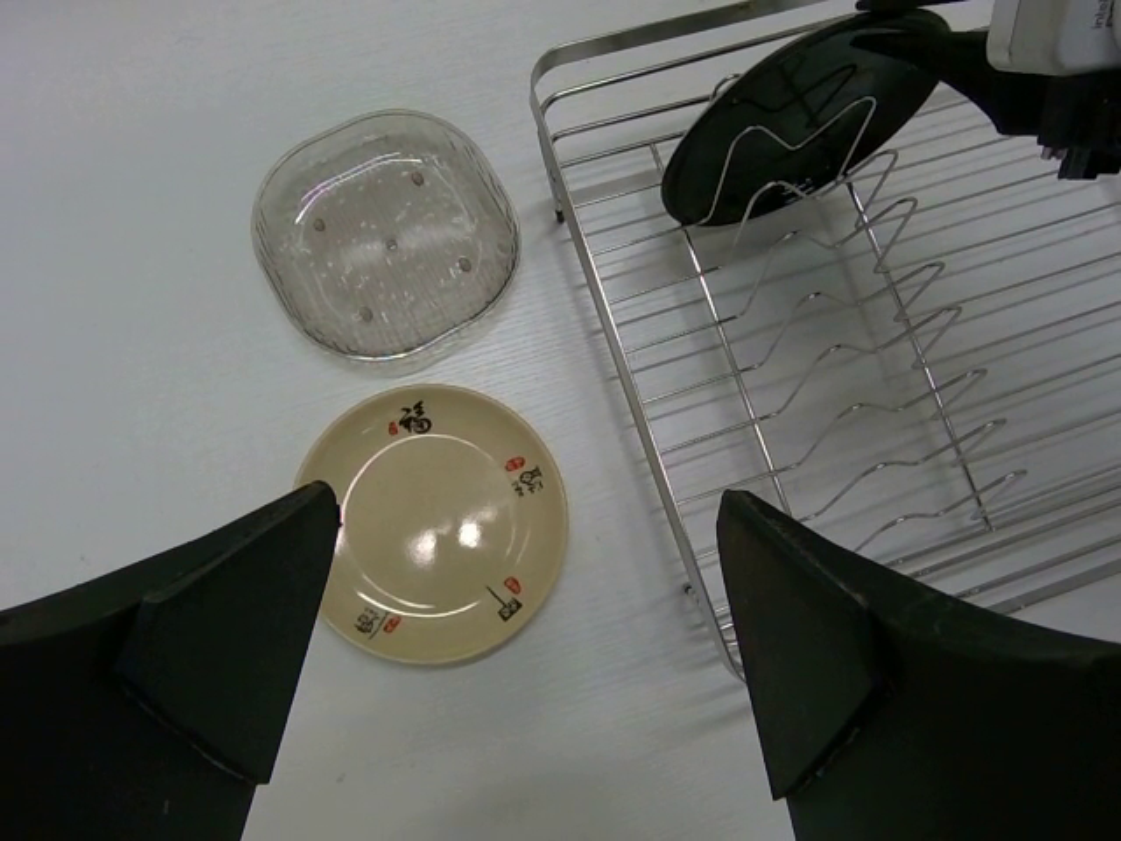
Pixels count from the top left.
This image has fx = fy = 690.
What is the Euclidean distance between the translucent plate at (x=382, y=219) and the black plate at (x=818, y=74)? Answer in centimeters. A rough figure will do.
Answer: ~25 centimeters.
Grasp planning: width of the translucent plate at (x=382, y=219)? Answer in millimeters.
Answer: ~145 millimeters.
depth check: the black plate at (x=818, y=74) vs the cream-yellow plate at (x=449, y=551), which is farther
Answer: The cream-yellow plate.
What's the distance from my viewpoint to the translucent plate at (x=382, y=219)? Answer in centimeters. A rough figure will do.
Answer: ~41 centimeters.
